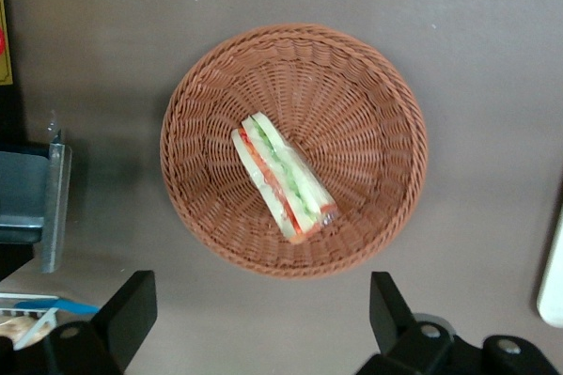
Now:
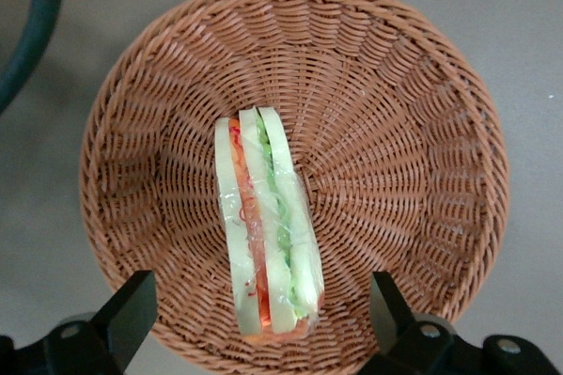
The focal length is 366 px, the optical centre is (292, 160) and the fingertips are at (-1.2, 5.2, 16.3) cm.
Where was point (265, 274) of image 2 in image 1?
[289, 206]
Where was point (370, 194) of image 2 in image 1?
[342, 138]
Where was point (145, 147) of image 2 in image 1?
[197, 165]
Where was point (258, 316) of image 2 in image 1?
[293, 228]
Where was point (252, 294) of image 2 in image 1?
[286, 218]
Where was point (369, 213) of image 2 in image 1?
[346, 149]
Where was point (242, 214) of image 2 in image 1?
[265, 181]
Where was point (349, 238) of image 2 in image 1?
[339, 168]
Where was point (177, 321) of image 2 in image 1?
[259, 258]
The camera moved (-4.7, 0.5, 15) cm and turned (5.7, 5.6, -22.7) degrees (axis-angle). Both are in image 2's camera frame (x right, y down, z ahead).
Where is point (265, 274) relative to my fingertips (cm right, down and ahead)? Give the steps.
Match in image 1: (289, 206)
Lens distortion: small
Corrected for the turn = (289, 206) rotated by (-5.7, -5.6, 22.7) degrees = (228, 231)
Shift in y = 231 − 274 = -43 px
Pixels from centre = 231 − 160 = 71 px
Depth = (focal length × move down − pixels from centre × move ahead) ÷ shift = (366 × 0.5 − 71 × 15) ÷ (-43) = (183 − 1065) ÷ (-43) = -882 ÷ (-43) = 20.5 cm
Right of the camera = (x − centre x) × depth ÷ focal length = (265 − 292) × 20.5 ÷ 366 = -1.5 cm
Down from the camera = (y − centre y) × depth ÷ focal length = (274 − 160) × 20.5 ÷ 366 = 6.4 cm
From the fingertips = (right, down, depth) − fingertips = (-1.5, 6.4, 20.5) − (-1.2, 5.2, 16.3) = (-0.3, 1.2, 4.2) cm
Is that point where the fingertips would close? no
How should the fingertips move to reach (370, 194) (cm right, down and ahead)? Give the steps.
Match in image 1: (342, 138)
Lens distortion: small
Corrected for the turn = (342, 138) rotated by (-5.7, -5.6, 22.7) degrees = (304, 187)
Shift in x = 304 − 370 = -66 px
Pixels from centre = 304 − 292 = 12 px
Depth = (focal length × move right − pixels from centre × move ahead) ÷ shift = (366 × (-4.7) − 12 × 15) ÷ (-66) = (-1720.2 − 180) ÷ (-66) = -1900.2 ÷ (-66) = 28.8 cm
Right of the camera = (x − centre x) × depth ÷ focal length = (370 − 292) × 28.8 ÷ 366 = 6.1 cm
Down from the camera = (y − centre y) × depth ÷ focal length = (194 − 160) × 28.8 ÷ 366 = 2.7 cm
From the fingertips = (right, down, depth) − fingertips = (6.1, 2.7, 28.8) − (-1.2, 5.2, 16.3) = (7.3, -2.5, 12.5) cm
Is that point where the fingertips would close? no
